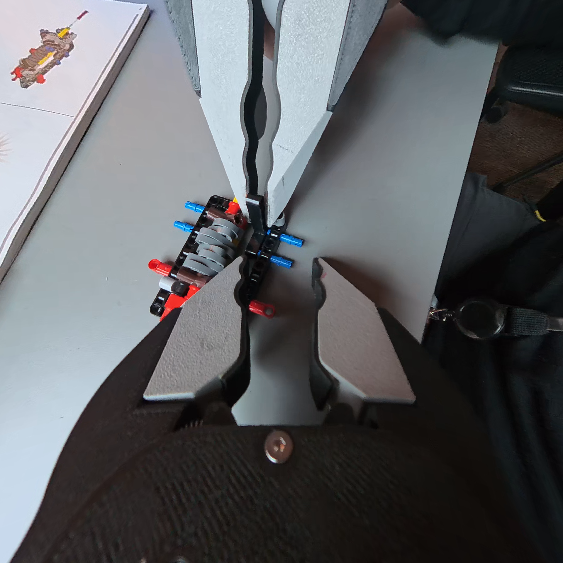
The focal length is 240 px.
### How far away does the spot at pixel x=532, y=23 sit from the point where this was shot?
About 0.175 m.

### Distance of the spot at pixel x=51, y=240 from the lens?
About 0.170 m.

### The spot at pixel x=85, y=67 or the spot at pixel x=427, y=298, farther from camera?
The spot at pixel x=85, y=67.

